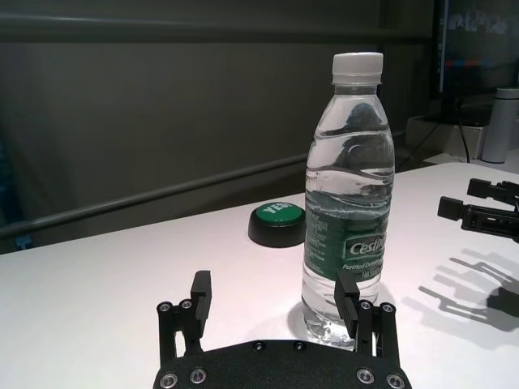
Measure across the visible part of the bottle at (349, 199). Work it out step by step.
Actual size ≈ 6.1 cm
Endpoints: (305, 198), (390, 201)
Size in pixels = √((390 - 305)² + (201 - 198)²) = 85 px
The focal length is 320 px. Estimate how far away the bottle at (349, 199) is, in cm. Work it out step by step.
Depth = focal length × actual size / size in pixels = 320 × 6.1 / 85 = 23.0 cm
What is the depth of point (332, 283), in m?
0.24
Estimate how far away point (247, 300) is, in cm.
32.5
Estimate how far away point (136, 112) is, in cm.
85.0
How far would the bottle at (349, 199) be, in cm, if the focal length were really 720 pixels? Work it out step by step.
Depth = focal length × actual size / size in pixels = 720 × 6.1 / 85 = 51.7 cm
